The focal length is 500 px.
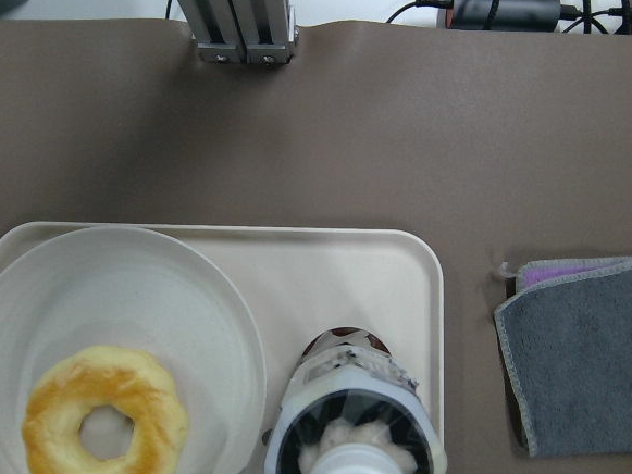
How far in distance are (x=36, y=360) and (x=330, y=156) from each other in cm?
24.6

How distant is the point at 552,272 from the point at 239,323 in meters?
0.21

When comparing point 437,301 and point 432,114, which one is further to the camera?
point 432,114

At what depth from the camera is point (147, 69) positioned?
36.8 cm

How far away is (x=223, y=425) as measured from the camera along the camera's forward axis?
0.33 metres

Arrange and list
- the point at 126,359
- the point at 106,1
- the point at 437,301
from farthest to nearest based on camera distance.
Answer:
the point at 106,1 > the point at 437,301 > the point at 126,359

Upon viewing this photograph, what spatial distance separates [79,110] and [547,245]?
1.137 feet

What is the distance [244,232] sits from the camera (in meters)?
0.35

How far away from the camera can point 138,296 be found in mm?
344

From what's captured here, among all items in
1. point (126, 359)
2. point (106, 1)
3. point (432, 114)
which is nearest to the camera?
point (126, 359)

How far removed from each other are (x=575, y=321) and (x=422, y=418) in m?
0.18

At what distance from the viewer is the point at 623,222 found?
1.149 feet

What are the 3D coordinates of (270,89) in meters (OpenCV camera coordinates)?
(-0.033, -0.107, 0.364)

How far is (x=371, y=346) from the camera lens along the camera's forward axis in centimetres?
29.7

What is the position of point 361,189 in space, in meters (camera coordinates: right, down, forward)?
(0.032, -0.033, 0.355)

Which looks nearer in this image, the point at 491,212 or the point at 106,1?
the point at 491,212

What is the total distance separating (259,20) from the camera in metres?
0.32

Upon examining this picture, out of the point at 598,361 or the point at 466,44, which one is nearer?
the point at 598,361

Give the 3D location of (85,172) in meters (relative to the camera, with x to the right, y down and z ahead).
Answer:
(-0.165, -0.046, 0.359)

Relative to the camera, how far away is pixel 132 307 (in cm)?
34.4

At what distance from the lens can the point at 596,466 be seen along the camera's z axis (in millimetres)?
333

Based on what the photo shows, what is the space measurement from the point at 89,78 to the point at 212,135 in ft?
0.33
